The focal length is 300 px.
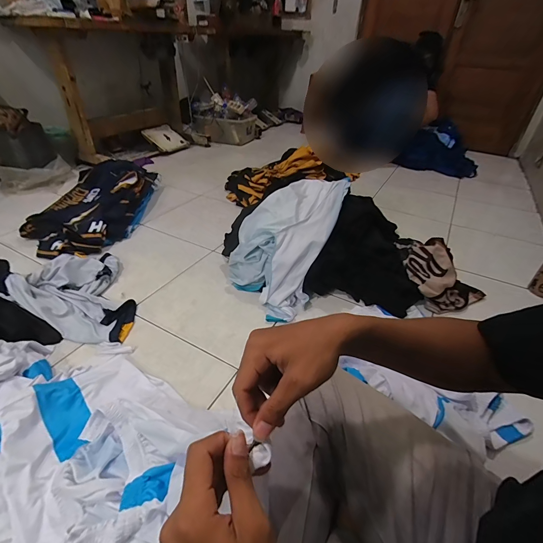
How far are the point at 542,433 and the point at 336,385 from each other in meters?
0.46

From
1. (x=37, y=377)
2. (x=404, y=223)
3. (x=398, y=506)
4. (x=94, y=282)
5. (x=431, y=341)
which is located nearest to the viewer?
(x=431, y=341)

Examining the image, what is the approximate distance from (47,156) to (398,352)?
1943mm

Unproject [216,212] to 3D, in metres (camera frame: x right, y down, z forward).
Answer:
(-0.266, -0.287, 1.477)

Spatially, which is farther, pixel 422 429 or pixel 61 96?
pixel 61 96

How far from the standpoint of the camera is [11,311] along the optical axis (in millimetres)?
781

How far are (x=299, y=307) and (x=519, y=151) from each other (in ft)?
5.95

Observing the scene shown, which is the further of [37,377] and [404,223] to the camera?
[404,223]

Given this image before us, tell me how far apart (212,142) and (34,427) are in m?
2.21

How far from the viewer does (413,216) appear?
1.44 metres

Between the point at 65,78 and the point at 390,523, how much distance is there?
2104 millimetres

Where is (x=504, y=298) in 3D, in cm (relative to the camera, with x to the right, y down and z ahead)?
(72.5, 8.3, 94.5)

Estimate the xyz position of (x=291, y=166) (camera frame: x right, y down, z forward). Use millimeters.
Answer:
(100, -541, 1562)

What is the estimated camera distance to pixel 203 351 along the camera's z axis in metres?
0.80

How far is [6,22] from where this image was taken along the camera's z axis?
136.6cm

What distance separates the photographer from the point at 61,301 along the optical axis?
87.2 centimetres

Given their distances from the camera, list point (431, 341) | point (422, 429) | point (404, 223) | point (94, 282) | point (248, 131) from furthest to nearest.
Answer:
point (248, 131), point (404, 223), point (94, 282), point (422, 429), point (431, 341)

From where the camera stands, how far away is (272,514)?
44.0cm

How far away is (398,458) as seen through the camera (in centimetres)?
43.8

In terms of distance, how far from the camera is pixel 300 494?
0.44 m

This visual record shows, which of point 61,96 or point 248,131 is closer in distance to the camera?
point 61,96

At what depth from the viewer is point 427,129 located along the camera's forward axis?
1.85 meters

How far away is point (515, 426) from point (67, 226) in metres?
1.42
